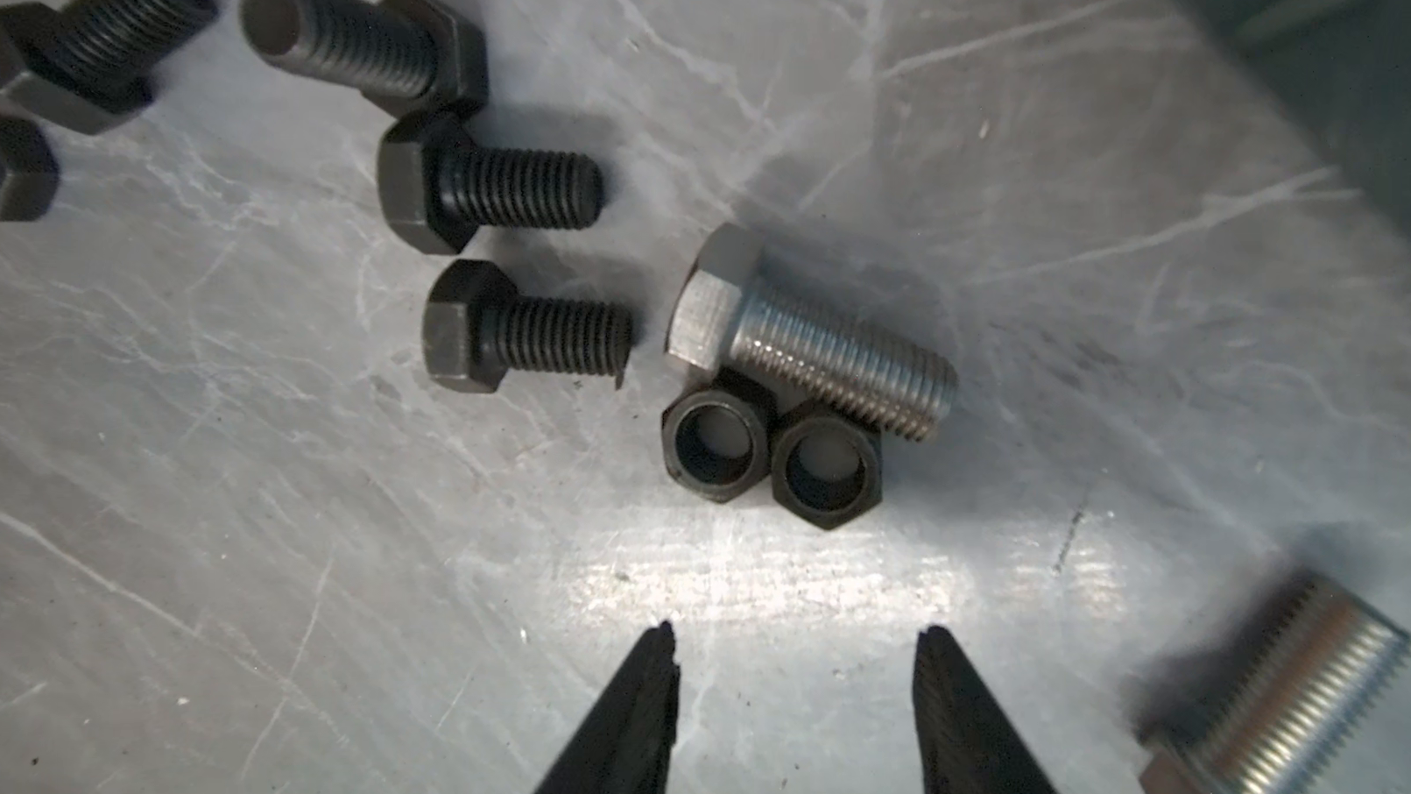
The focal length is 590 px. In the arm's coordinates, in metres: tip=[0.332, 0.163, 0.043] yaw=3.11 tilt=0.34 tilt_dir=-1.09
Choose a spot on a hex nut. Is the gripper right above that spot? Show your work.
Hex nut: at (828, 503)
Where the gripper would land: (814, 552)
Gap right in the image ≈ 0.004 m
Gap up in the image ≈ 0.015 m
Image right, in the arm's axes = (cos(yaw), sin(yaw)) = (cos(3.11), sin(3.11)) = (-1.000, 0.032)
Image up, in the arm's axes = (-sin(yaw), cos(yaw)) = (-0.032, -1.000)
Move = gap right · image right + gap up · image up = 0.004 · (-1.000, 0.032) + 0.015 · (-0.032, -1.000) = (-0.004, -0.015) m
New position = tip + move = (0.332, 0.163) + (-0.004, -0.015) = (0.328, 0.148) m
Length of the move = √((-0.004)² + (-0.015)²) = 0.016 m
Lined up (within 0.02 m)? 0.016 < 0.02, so yes
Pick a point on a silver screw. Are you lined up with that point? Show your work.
Silver screw: at (740, 324)
Where the gripper would land: (814, 552)
Gap right in the image ≈ -0.010 m
Gap up in the image ≈ 0.049 m
Image right, in the arm's axes = (cos(yaw), sin(yaw)) = (cos(3.11), sin(3.11)) = (-1.000, 0.032)
Image up, in the arm's axes = (-sin(yaw), cos(yaw)) = (-0.032, -1.000)
Move = gap right · image right + gap up · image up = -0.010 · (-1.000, 0.032) + 0.049 · (-0.032, -1.000) = (0.008, -0.049) m
New position = tip + move = (0.332, 0.163) + (0.008, -0.049) = (0.340, 0.114) m
Length of the move = √(0.008² + (-0.049)²) = 0.050 m
Lined up (within 0.02 m)? 0.050 ≥ 0.02, so no
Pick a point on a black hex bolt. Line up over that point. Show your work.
Black hex bolt: at (490, 331)
Where the gripper would land: (814, 552)
Gap right in the image ≈ -0.057 m
Gap up in the image ≈ 0.046 m
Image right, in the arm's axes = (cos(yaw), sin(yaw)) = (cos(3.11), sin(3.11)) = (-1.000, 0.032)
Image up, in the arm's axes = (-sin(yaw), cos(yaw)) = (-0.032, -1.000)
Move = gap right · image right + gap up · image up = -0.057 · (-1.000, 0.032) + 0.046 · (-0.032, -1.000) = (0.056, -0.048) m
New position = tip + move = (0.332, 0.163) + (0.056, -0.048) = (0.388, 0.115) m
Length of the move = √(0.056² + (-0.048)²) = 0.074 m
Lined up to begin with (within 0.02 m)? 0.074 ≥ 0.02, so no
